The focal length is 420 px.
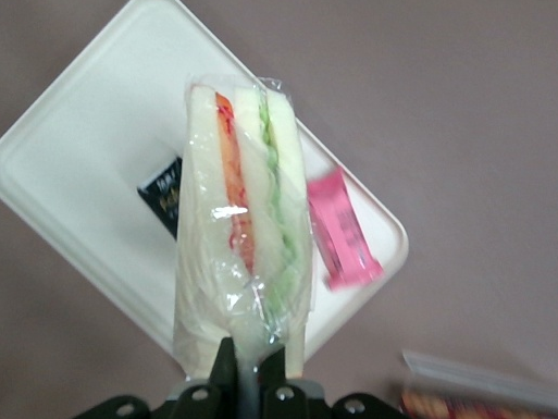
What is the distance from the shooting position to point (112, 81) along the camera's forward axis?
0.428m

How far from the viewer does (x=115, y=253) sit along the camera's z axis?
1.446 feet

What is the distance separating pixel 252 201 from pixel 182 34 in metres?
0.319

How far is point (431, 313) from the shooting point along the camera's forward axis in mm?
461

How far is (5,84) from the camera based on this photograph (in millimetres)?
427

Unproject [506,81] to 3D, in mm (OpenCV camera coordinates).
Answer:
(243, -138, 445)

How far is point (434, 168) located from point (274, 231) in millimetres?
330

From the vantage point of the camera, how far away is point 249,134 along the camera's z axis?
193mm

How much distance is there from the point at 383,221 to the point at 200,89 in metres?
0.297

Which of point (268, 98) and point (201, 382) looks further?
point (268, 98)

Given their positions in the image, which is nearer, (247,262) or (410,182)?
(247,262)

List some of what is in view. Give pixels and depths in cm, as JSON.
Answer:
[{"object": "sandwich", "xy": [238, 246], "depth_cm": 16.3}]

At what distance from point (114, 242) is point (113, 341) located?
109mm

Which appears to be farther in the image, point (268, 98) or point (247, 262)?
point (268, 98)

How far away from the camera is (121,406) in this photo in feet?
0.340

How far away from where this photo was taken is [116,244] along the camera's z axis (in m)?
0.440

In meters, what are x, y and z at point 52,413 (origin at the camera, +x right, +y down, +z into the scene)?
(-0.248, 0.223, 0.454)

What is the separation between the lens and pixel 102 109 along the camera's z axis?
43.0 centimetres
